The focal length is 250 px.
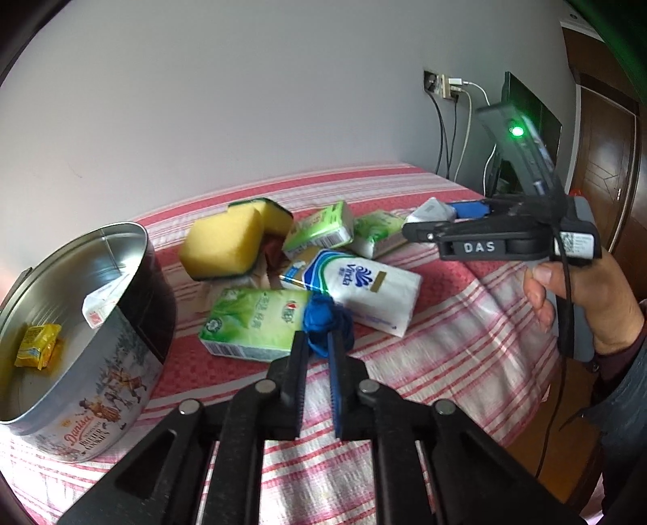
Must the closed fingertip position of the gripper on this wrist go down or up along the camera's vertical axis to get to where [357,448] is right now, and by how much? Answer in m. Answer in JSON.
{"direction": "down", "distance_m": 0.057}

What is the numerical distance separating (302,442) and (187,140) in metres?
0.475

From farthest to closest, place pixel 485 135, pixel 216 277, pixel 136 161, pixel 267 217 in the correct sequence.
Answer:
pixel 485 135
pixel 136 161
pixel 267 217
pixel 216 277

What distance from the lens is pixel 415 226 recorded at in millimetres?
184

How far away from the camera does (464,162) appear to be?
657mm

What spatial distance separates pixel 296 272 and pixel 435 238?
0.337ft

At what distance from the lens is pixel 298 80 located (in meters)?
0.370

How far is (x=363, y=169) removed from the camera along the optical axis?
0.497 m

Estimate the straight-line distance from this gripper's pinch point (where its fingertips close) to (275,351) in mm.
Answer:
26

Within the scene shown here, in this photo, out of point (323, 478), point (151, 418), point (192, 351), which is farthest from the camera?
point (192, 351)

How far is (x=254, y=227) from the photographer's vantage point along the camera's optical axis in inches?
7.33

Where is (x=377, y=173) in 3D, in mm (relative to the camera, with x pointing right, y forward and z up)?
(123, 466, 208)

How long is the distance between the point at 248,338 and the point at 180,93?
438 millimetres

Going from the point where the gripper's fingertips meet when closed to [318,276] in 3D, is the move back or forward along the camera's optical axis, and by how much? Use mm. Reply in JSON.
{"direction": "forward", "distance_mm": 48}

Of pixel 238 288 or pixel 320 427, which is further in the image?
pixel 238 288

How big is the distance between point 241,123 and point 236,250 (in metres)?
0.351

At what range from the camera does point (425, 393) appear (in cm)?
12.7

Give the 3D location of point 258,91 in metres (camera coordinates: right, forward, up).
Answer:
(-0.110, 0.357, 0.340)

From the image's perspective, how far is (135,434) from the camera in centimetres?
10.1

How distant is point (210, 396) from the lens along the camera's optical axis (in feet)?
0.431

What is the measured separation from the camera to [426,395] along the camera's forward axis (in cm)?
12.6

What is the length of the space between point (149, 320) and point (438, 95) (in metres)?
0.793

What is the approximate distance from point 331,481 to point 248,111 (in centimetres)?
51.4

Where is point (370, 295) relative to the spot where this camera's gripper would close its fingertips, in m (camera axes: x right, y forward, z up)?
(0.035, 0.031, 0.021)

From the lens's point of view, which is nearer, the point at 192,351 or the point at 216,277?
the point at 192,351

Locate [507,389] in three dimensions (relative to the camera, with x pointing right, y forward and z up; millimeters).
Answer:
(127, 116, -77)
